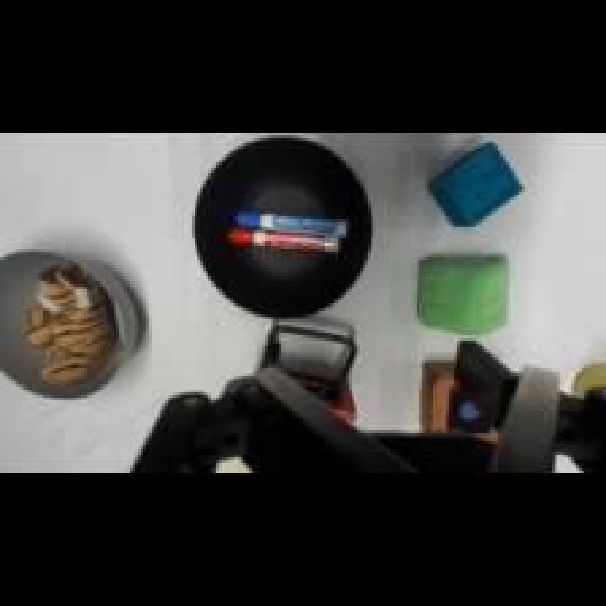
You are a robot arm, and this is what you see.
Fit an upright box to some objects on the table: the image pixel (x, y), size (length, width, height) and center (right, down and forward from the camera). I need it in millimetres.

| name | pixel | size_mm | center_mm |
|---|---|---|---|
| blue cube | [480, 185] | [64, 58, 50] | [169, -116, 335] |
| green block | [461, 296] | [99, 78, 49] | [180, -9, 358] |
| black bowl | [271, 174] | [176, 173, 55] | [-20, -77, 358] |

